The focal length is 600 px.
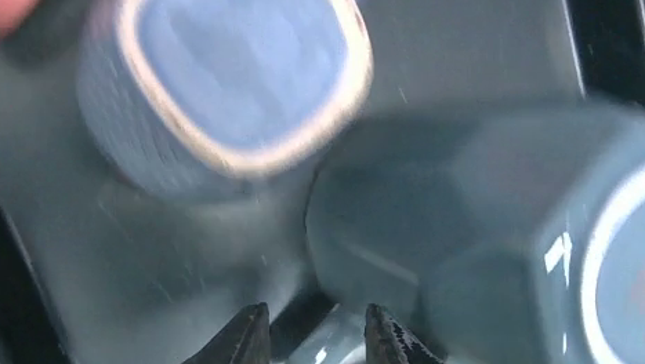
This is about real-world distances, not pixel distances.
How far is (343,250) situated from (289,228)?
0.104ft

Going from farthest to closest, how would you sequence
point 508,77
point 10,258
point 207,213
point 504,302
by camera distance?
point 508,77
point 207,213
point 10,258
point 504,302

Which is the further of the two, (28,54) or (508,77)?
(508,77)

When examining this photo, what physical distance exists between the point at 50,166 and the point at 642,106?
0.208 metres

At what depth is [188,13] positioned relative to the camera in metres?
0.107

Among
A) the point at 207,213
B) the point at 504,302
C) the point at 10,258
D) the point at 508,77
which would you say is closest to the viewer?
the point at 504,302

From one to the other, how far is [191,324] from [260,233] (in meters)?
0.038

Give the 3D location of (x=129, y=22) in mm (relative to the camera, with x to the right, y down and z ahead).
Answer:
(-32, -26, 103)

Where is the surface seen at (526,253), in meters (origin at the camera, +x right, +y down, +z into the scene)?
(0.039, 0.014, 0.112)

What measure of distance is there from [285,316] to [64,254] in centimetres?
7.4

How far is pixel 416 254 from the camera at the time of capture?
0.466 feet

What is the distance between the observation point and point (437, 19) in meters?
0.218

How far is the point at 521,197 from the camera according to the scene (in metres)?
0.118

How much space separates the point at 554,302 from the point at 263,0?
0.254 feet

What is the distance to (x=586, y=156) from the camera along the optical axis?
0.115 m

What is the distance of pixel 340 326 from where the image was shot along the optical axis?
7.41 inches

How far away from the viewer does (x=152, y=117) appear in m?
0.109

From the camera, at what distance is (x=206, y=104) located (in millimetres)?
108

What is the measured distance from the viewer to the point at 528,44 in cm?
23.1

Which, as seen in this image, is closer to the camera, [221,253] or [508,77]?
[221,253]

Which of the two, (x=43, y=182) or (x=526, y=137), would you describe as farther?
(x=43, y=182)

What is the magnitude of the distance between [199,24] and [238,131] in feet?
0.064

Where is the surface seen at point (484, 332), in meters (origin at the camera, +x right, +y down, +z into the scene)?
(0.034, 0.032, 0.124)
